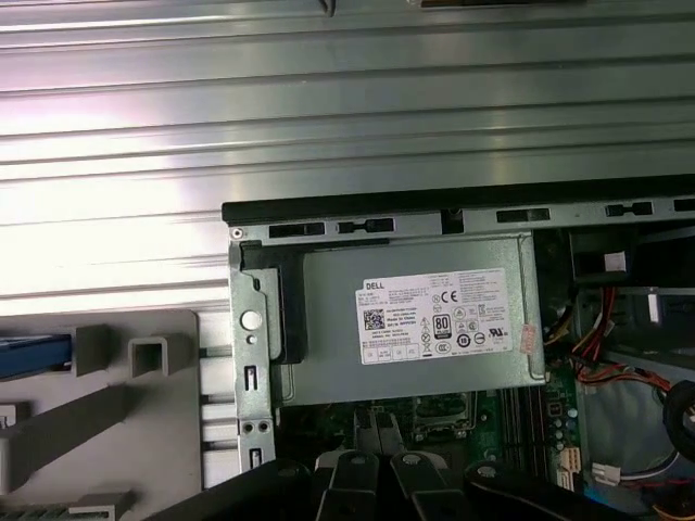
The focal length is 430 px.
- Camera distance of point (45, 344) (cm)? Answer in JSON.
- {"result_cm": 29.8}
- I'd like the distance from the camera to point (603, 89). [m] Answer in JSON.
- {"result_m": 0.391}
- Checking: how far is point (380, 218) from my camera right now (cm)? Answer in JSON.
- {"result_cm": 20.9}
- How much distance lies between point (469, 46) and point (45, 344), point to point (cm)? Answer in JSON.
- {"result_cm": 42.3}
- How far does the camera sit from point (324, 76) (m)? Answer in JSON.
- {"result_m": 0.384}
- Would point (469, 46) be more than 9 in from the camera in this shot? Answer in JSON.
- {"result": true}
